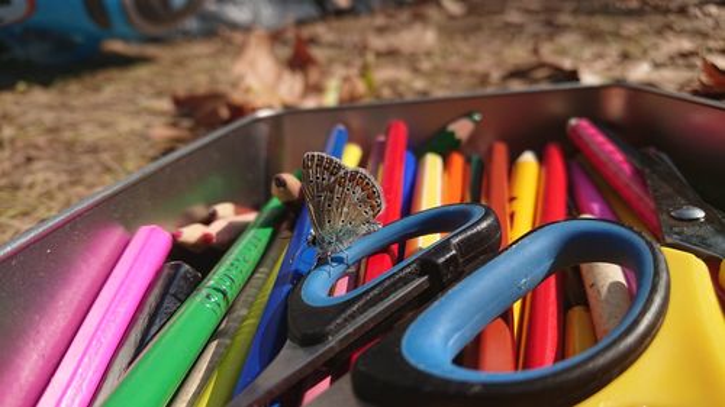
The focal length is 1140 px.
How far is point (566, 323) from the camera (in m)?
0.274
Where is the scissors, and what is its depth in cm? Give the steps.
Location: (486, 300)
Edge pixels: (312, 404), (666, 265)
Size in the image = √((666 − 312)² + (404 − 265)²) = 380 px
Actual size ≈ 7.7 cm
Distance from the camera = focal length × actual size / size in the image = 1140 × 7.7 / 380 = 23.1 cm
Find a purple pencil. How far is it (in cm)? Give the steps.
Location: (595, 207)
Edge pixels: (570, 161), (635, 291)
Size in the image = √((635 − 570)² + (291 − 161)²) = 145 px
Actual size ≈ 4.3 cm
Distance from the camera = focal length × actual size / size in the image = 1140 × 4.3 / 145 = 33.8 cm
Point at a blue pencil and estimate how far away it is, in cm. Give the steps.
Location: (286, 281)
Edge pixels: (239, 391), (341, 125)
Size in the image = √((341 − 239)² + (391 − 125)²) = 285 px
Actual size ≈ 6.8 cm
Distance from the camera = focal length × actual size / size in the image = 1140 × 6.8 / 285 = 27.2 cm
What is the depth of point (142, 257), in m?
0.295
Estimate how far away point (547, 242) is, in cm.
25.4
